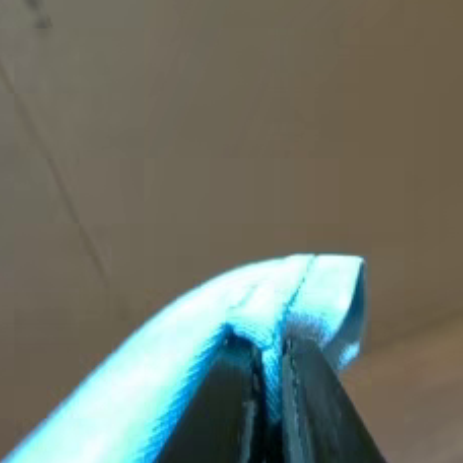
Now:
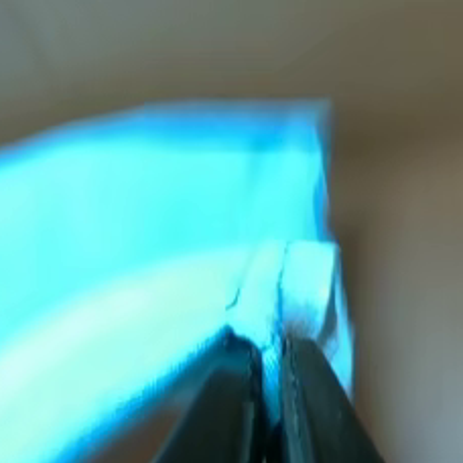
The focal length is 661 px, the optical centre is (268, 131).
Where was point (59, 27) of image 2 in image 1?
[118, 250]
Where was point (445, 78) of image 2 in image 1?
[399, 272]
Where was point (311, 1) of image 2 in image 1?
[297, 218]
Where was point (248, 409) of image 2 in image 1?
on the gripper
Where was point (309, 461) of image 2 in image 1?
on the gripper
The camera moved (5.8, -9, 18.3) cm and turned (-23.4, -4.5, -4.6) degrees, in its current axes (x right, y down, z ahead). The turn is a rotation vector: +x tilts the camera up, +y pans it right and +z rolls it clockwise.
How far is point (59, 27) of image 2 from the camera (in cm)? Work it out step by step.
Match in image 1: (118, 250)
Lens distortion: small
Corrected for the turn = (118, 250) rotated by (23.4, 4.5, 4.6) degrees = (173, -34)
Parallax in x = 173 − 59 = 114 px
Pixels from centre = 173 − 268 = -95 px
Depth = (focal length × move right − pixels from centre × move ahead) / parallax = (661 × 5.8 − (-95) × 18.3) / 114 = (3833.8 − (-1738.5)) / 114 = 5572.3 / 114 = 48.9 cm
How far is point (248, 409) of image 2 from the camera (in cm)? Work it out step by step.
Match in image 1: it moves with the camera, so can't triangulate
Estimated depth ≈ 7.0 cm
